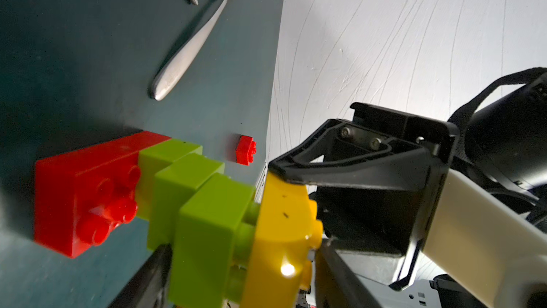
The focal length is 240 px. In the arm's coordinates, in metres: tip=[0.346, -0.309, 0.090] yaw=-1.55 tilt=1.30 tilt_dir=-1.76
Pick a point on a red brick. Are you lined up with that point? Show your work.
Red brick: at (83, 196)
Spot straight below the gripper: (131, 223)
Offset right in the picture ≈ -0.007 m
Offset up in the picture ≈ 0.023 m
Picture right, in the arm's axes = (cos(yaw), sin(yaw)) = (cos(-1.55), sin(-1.55)) = (0.021, -1.000)
Picture up, in the arm's axes = (-sin(yaw), cos(yaw)) = (1.000, 0.021)
Move = offset right * picture right + offset up * picture up = -0.007 * (0.021, -1.000) + 0.023 * (1.000, 0.021) = (0.023, 0.007) m
New position = tip + move = (0.346, -0.309) + (0.023, 0.007) = (0.369, -0.302) m
Distance to move = sqrt(0.023^2 + 0.007^2) = 0.024 m
Lined up (within 0.02 m)? 0.024 >= 0.02, so no
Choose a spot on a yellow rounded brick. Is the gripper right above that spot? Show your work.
Yellow rounded brick: at (282, 242)
Spot straight below the gripper: (131, 223)
Offset right in the picture ≈ -0.003 m
Offset up in the picture ≈ 0.025 m, after correcting for the viewing angle (in raw pixels, the point is below the landing spot)
Picture right, in the arm's axes = (cos(yaw), sin(yaw)) = (cos(-1.55), sin(-1.55)) = (0.021, -1.000)
Picture up, in the arm's axes = (-sin(yaw), cos(yaw)) = (1.000, 0.021)
Move = offset right * picture right + offset up * picture up = -0.003 * (0.021, -1.000) + 0.025 * (1.000, 0.021) = (0.025, 0.004) m
New position = tip + move = (0.346, -0.309) + (0.025, 0.004) = (0.371, -0.305) m
Distance to move = sqrt(0.025^2 + 0.004^2) = 0.025 m
Lined up (within 0.02 m)? 0.025 >= 0.02, so no
